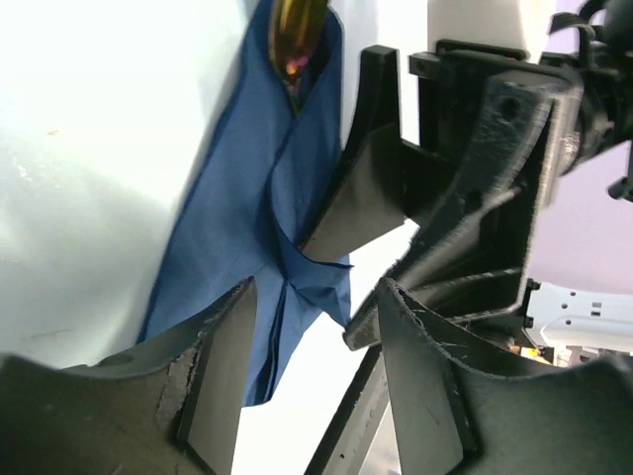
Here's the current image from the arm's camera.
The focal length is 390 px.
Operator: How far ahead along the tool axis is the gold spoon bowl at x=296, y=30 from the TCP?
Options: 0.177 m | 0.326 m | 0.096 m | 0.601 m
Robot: 0.096 m
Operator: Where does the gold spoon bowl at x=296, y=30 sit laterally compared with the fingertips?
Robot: 0.008 m left
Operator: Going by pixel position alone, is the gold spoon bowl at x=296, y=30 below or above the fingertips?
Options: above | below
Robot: above
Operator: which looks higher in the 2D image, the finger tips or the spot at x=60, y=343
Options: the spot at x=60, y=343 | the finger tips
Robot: the finger tips
